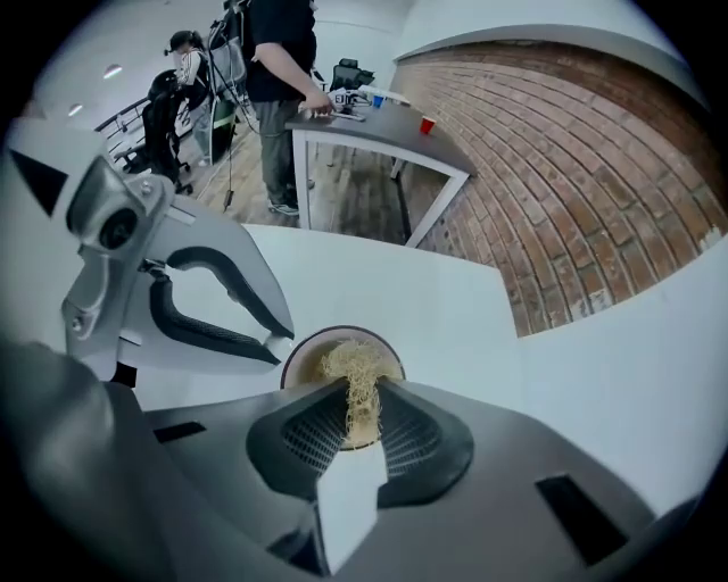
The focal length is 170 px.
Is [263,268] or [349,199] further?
[349,199]

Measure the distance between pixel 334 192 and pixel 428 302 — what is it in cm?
137.6

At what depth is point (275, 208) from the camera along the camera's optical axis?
1.026m

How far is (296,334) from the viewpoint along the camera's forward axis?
0.185 meters

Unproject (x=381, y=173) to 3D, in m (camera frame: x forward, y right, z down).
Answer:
(1.520, 0.143, -1.209)

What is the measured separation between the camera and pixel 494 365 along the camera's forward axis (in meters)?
0.223

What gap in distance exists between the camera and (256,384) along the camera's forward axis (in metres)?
0.156

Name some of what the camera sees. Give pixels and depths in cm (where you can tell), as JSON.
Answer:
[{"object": "standing person", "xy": [279, 69]}, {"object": "brick wall", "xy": [570, 148]}, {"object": "grey table", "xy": [375, 119]}, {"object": "scrubber", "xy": [355, 371], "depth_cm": 10.3}]

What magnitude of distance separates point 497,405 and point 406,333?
19.4 cm

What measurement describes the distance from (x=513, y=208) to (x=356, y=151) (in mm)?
1867

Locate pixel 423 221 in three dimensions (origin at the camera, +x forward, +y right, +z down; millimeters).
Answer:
(882, 311, -399)

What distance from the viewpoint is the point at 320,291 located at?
0.209 metres

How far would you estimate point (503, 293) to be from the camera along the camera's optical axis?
284mm

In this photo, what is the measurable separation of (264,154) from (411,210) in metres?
1.009

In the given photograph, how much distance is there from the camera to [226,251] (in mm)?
81

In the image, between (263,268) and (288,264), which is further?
(288,264)

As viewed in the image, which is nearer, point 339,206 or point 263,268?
point 263,268

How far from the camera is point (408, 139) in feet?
1.763
